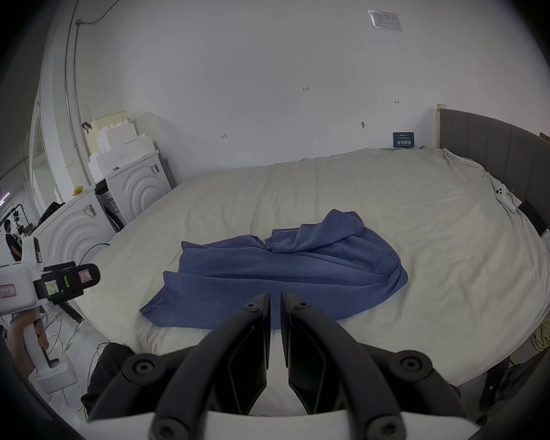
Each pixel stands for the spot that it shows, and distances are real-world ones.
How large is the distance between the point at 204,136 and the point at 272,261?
1.26 m

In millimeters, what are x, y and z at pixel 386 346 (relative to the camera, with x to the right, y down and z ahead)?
(171, 197, 196)

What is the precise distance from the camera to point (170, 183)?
59.43 inches

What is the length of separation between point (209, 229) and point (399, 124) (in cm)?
132.5

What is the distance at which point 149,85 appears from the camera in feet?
3.27

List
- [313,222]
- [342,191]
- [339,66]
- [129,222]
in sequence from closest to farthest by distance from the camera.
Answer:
[313,222]
[342,191]
[339,66]
[129,222]

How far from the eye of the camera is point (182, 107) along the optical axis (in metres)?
1.11

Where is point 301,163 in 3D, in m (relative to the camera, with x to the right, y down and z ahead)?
(0.156, -0.330, 1.009)

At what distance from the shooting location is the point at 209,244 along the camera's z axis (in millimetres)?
511

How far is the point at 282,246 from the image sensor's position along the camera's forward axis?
379mm

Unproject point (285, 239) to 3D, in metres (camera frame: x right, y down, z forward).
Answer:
(0.024, 0.048, 0.427)

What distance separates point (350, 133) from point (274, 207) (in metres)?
0.85

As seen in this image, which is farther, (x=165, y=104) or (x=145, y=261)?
(x=165, y=104)

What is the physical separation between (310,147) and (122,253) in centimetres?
125.5

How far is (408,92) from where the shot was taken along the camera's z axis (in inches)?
30.36

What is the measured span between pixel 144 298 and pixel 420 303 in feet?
2.08

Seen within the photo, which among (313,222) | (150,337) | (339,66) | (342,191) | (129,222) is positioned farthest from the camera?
(129,222)

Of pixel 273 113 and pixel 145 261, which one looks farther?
pixel 273 113

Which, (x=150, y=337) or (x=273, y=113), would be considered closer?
(x=150, y=337)

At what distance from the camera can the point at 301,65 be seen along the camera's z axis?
2.794ft

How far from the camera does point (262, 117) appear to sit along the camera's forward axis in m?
1.09

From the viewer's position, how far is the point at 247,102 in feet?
3.43

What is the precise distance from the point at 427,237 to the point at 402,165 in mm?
526
